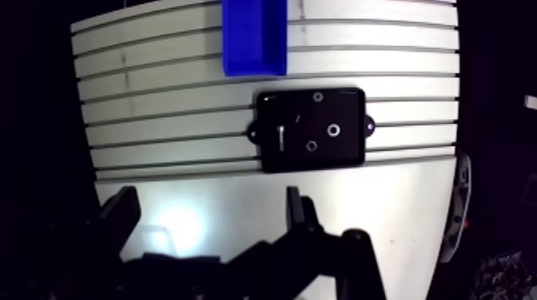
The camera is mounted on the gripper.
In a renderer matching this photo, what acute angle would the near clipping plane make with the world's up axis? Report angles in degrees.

75°.

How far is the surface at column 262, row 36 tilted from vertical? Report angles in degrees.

88°.

